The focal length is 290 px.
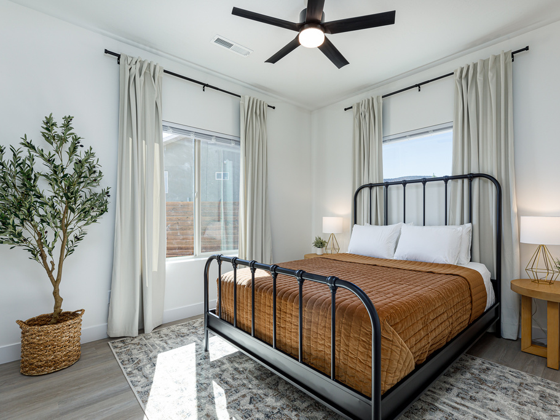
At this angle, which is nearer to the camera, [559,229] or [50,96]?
[559,229]

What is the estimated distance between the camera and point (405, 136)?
140 inches

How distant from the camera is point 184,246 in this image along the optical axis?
11.2ft

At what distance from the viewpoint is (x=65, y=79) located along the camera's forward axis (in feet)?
8.67

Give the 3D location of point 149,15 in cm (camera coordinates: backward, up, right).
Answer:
(-254, 168, -112)

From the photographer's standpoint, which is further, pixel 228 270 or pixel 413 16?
pixel 228 270

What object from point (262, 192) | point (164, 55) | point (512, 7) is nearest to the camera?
point (512, 7)

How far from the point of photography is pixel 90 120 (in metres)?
2.76

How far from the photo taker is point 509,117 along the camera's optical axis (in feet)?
8.68

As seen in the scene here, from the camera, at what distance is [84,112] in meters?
2.73

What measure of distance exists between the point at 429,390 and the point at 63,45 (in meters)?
3.98

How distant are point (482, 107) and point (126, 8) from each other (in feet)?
11.1

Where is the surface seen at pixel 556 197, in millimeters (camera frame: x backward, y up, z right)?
(-2450, 114, 2455)

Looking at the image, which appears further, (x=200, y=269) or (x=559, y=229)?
(x=200, y=269)

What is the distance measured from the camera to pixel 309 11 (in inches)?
80.0

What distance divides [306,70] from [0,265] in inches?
136

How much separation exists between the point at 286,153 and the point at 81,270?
9.56 ft

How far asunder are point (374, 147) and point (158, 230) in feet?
9.15

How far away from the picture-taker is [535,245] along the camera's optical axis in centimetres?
255

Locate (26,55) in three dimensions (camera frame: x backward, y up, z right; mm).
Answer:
(-2480, 1274, -2086)

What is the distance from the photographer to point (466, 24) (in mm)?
2538

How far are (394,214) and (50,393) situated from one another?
3.56 meters

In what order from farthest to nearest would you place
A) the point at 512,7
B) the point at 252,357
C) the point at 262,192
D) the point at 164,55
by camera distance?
1. the point at 262,192
2. the point at 164,55
3. the point at 512,7
4. the point at 252,357
